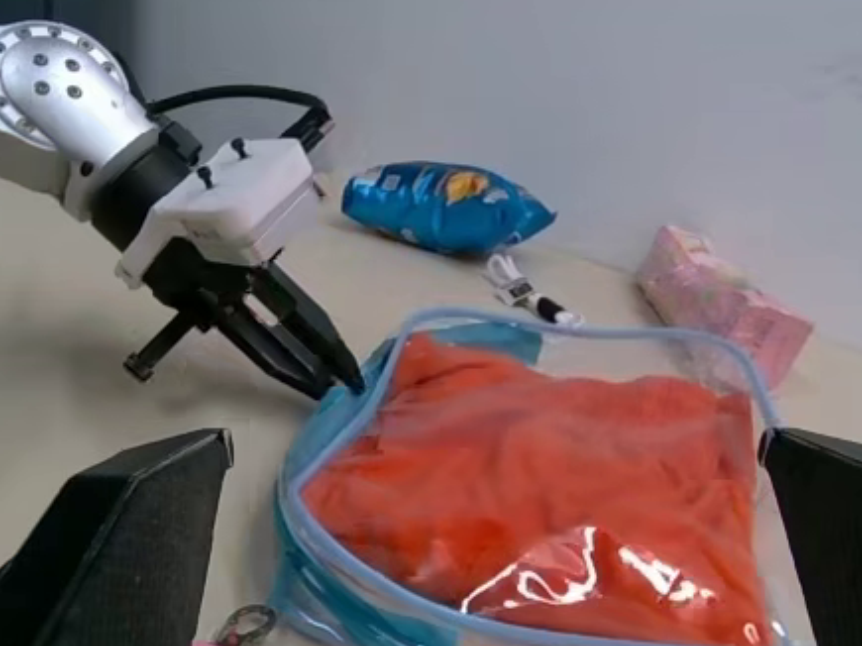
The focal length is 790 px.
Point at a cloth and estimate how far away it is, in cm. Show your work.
Pixel: (530, 498)
Opposite edges: (338, 457), (752, 527)
Size in the image = √((752 − 338)² + (527 − 457)²) = 420 px
Real size ≈ 17.1 cm
Distance from the camera = focal length × real size / size in the image = 790 × 17.1 / 420 = 32.2 cm
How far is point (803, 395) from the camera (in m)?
0.59
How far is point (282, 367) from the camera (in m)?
0.37
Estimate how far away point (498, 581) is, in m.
0.26
